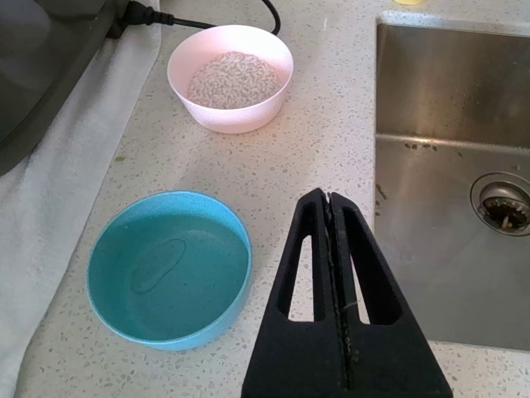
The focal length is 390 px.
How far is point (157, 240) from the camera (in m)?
0.333
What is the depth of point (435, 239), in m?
0.469
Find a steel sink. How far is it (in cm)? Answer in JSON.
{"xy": [513, 182], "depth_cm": 51.8}
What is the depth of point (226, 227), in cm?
32.9
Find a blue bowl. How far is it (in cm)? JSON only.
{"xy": [170, 267], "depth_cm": 32.7}
